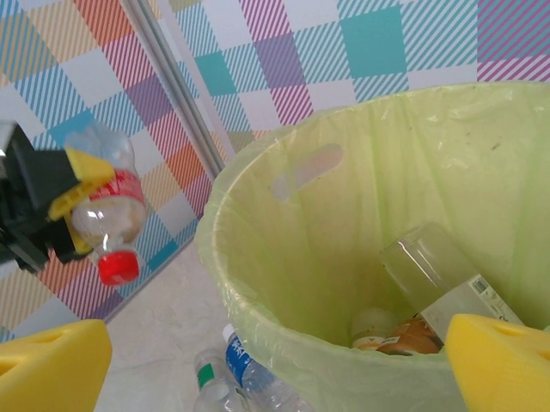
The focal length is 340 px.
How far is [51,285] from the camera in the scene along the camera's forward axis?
64.4cm

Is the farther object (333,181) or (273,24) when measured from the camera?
(273,24)

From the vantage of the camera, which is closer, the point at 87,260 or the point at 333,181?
the point at 333,181

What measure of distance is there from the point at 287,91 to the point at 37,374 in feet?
2.020

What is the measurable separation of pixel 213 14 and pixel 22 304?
2.085 ft

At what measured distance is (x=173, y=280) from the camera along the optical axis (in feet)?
2.260

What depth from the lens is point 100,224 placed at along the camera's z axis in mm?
273

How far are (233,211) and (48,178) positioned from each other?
143 millimetres

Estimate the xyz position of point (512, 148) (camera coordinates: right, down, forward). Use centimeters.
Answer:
(20.0, -4.8, 27.6)

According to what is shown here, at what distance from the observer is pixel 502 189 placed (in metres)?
0.299

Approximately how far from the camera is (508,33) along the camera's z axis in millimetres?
386

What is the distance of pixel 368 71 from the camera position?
51.1cm

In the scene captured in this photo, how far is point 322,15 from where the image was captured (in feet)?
1.636

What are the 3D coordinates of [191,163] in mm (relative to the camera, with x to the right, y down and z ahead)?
(-202, -111, 856)

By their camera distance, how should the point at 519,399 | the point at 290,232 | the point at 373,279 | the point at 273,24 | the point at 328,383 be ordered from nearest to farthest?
the point at 519,399, the point at 328,383, the point at 290,232, the point at 373,279, the point at 273,24

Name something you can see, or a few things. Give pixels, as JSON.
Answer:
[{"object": "clear bottle", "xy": [433, 279]}]

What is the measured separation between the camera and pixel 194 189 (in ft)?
2.877

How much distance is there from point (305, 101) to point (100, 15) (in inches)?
17.11
